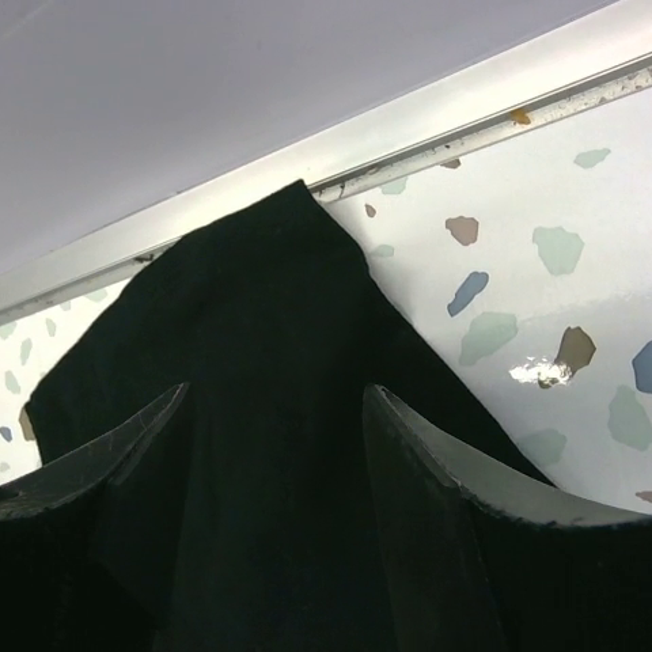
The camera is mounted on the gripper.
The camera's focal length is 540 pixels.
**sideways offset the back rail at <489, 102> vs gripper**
right: 6.9 centimeters

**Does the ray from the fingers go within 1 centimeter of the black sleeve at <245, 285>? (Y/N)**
N

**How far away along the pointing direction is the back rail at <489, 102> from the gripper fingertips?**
8.8 centimeters

